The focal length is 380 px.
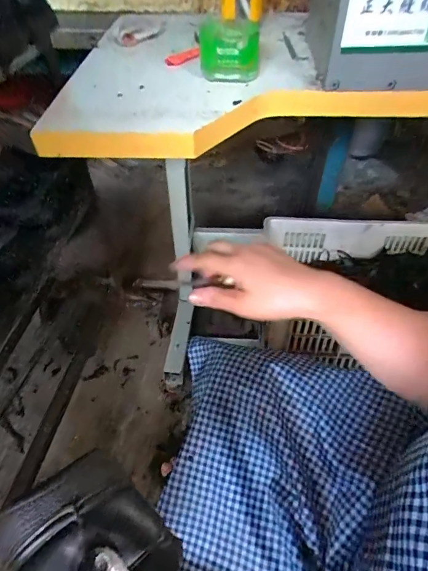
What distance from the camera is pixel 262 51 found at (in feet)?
2.21

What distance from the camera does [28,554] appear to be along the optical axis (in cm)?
19.3

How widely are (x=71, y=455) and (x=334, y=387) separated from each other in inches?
32.37

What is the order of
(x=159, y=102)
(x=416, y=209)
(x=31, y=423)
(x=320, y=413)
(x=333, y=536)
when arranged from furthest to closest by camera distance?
(x=416, y=209), (x=31, y=423), (x=159, y=102), (x=320, y=413), (x=333, y=536)

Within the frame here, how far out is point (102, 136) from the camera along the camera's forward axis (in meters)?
0.52

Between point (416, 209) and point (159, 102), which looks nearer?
point (159, 102)

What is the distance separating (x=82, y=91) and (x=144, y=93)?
10.8 centimetres

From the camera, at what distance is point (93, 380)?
3.648ft

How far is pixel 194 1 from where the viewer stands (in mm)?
1076

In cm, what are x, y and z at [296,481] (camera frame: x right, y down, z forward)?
(10.0, 23.8, 45.9)

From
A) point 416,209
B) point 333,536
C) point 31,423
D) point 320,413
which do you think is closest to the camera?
point 333,536

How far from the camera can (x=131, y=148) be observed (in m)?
0.52

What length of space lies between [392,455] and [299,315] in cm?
22.8

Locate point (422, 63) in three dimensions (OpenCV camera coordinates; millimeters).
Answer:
(311, -330, 562)

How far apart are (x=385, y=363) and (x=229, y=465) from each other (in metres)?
0.24

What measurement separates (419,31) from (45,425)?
3.852 ft

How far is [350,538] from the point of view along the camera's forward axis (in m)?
0.42

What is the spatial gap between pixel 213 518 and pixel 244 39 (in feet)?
2.15

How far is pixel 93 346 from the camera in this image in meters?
1.14

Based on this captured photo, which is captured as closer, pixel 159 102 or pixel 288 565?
pixel 288 565

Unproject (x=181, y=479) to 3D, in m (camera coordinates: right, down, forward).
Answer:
(-0.043, 0.251, 0.490)

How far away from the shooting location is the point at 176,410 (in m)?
1.10

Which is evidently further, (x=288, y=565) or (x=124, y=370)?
(x=124, y=370)
